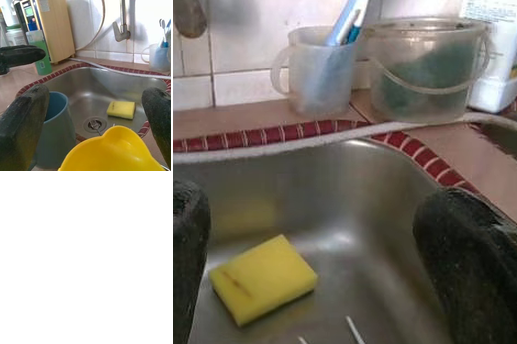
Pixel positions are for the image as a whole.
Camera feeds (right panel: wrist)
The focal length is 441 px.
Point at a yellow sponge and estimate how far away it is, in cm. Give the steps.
Pixel: (262, 278)
Edges: (220, 300), (303, 259)
Apparent size = sqrt((303 - 220)**2 + (300 - 259)**2) = 93 px
Actual size ~ 9.6 cm
Distance from the camera = focal length * actual size / apparent size = 441 * 9.6 / 93 = 45.5 cm
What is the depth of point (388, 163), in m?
0.440
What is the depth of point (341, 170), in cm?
45.8
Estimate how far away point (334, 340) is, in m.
0.426
